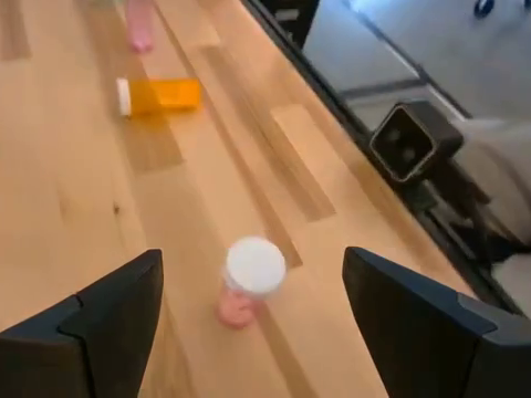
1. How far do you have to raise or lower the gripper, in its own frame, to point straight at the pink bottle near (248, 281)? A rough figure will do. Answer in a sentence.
The up/down offset of the pink bottle near (248, 281) from the tool axis, in the gripper's frame, is 0.03 metres down.
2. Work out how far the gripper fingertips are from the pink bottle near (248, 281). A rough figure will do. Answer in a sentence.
Distance from the claw tips to the pink bottle near (248, 281) is estimated at 0.04 metres.
